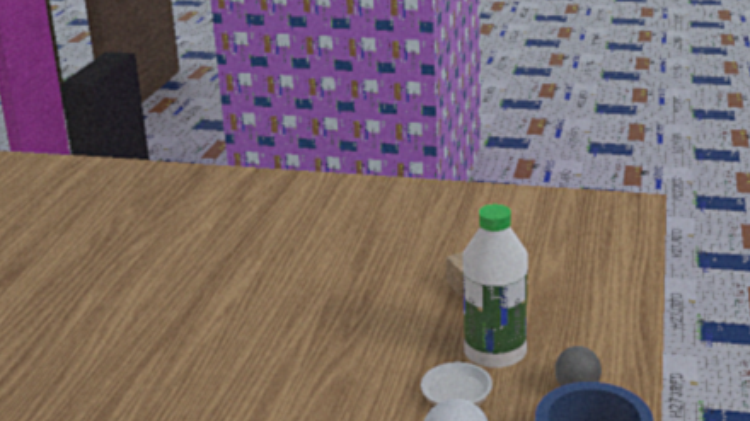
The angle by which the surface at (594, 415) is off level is 90°.
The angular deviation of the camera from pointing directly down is 62°.
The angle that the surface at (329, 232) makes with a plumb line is 90°.
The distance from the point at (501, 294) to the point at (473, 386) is 9 cm.
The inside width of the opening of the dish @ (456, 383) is 6 cm.
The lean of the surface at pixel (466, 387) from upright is 90°.
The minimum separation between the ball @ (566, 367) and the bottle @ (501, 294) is 5 cm.
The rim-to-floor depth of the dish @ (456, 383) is 1 cm.
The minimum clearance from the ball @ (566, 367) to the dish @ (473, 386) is 6 cm.
